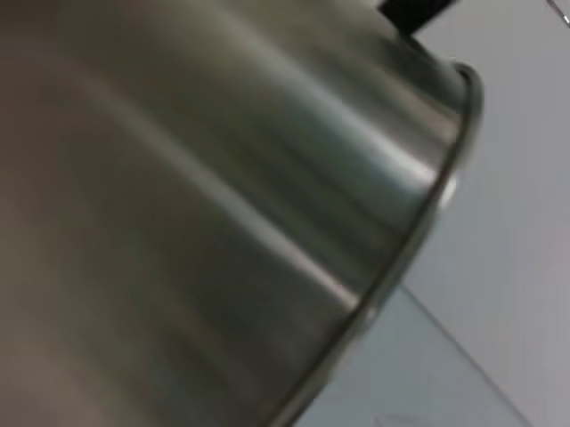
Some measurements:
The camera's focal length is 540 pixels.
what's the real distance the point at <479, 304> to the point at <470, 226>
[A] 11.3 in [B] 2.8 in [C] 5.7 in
C
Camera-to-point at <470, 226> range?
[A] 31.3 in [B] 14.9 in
A
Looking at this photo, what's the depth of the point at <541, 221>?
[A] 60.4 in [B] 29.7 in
B
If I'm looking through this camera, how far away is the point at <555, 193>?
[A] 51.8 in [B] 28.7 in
B
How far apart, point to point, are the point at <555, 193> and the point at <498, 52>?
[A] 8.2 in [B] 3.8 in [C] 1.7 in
A
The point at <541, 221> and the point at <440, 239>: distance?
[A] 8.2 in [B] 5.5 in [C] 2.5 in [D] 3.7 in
B
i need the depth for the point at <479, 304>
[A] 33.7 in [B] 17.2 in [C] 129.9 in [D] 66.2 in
A
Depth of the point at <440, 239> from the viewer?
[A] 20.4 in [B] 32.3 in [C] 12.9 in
B
